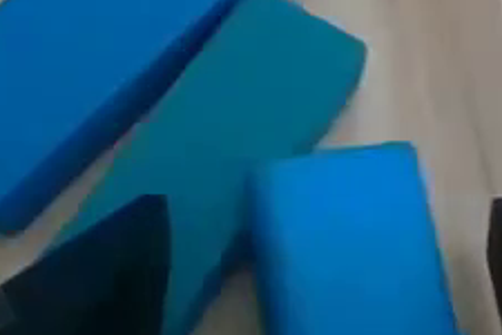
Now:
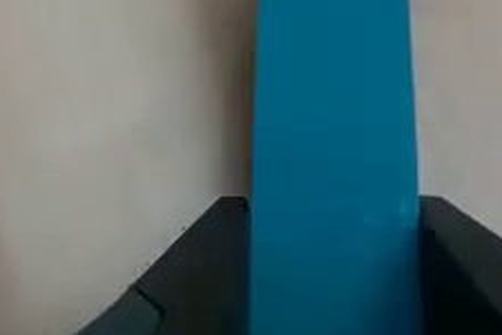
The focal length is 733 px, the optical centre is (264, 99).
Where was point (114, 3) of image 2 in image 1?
out of view
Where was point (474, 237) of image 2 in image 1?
on the gripper
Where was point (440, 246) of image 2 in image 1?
on the gripper
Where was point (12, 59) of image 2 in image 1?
out of view
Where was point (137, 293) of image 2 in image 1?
on the gripper
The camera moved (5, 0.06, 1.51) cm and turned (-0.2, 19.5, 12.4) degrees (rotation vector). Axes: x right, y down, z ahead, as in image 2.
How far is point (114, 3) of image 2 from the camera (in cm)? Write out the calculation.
Match in image 1: out of view, so can't triangulate
Depth ≈ 12.5 cm
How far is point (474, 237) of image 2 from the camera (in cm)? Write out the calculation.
Match in image 1: it moves with the camera, so can't triangulate
Depth ≈ 8.9 cm
